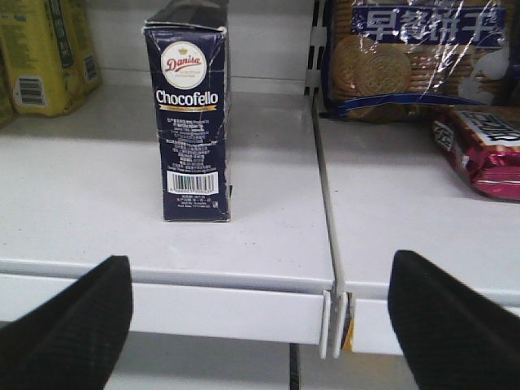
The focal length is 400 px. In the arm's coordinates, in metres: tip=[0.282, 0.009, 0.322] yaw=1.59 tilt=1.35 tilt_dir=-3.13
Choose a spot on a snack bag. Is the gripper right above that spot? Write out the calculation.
Snack bag: pixel (400, 54)
Spot straight below the gripper: below the image
Offset right in the image ~ 0.136 m
Offset up in the image ~ 0.306 m
Image right, in the arm's axes = (cos(yaw), sin(yaw)) = (cos(1.59), sin(1.59)) = (-0.019, 1.000)
Image up, in the arm's axes = (-sin(yaw), cos(yaw)) = (-1.000, -0.019)
Move = offset right * image right + offset up * image up = 0.136 * (-0.019, 1.000) + 0.306 * (-1.000, -0.019) = (-0.309, 0.130) m
Goal = tip + move = (0.282, 0.009) + (-0.309, 0.130) = (-0.027, 0.139) m
Length of the move = sqrt((-0.309)**2 + 0.130**2) = 0.335 m
Lined up (within 0.02 m)? 0.335 >= 0.02, so no
